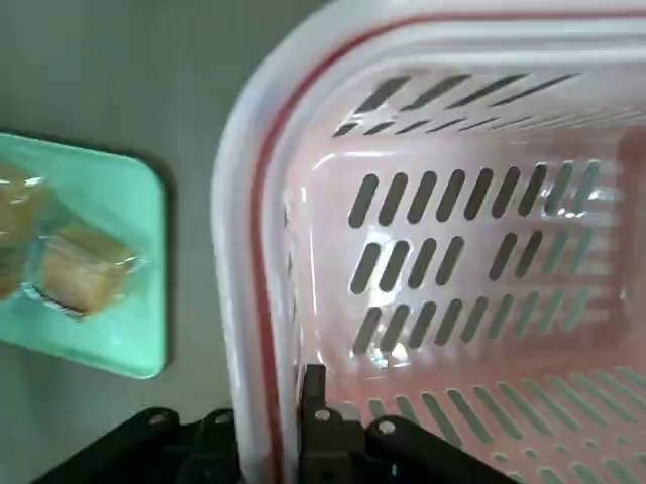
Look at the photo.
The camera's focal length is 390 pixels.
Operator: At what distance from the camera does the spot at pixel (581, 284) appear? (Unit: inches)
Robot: 9.9
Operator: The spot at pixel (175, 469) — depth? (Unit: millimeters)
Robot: 92
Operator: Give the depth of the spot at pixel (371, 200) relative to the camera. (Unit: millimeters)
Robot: 225
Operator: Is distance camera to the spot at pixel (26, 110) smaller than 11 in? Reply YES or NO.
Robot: NO
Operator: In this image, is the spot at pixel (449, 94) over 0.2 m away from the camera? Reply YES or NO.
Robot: NO
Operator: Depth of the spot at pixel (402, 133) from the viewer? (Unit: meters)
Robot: 0.209
